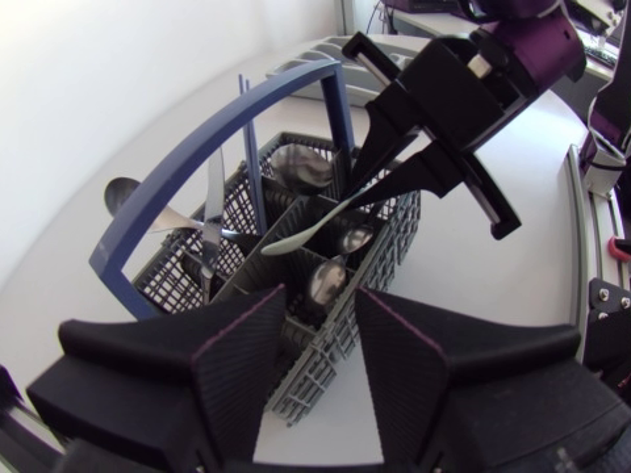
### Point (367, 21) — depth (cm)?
118.8 centimeters

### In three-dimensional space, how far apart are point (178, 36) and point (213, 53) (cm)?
13.9 centimeters

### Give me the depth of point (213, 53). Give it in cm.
70.8 centimeters

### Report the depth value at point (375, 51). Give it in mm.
164 millimeters

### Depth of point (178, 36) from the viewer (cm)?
58.5 centimeters

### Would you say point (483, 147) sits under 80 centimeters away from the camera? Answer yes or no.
yes

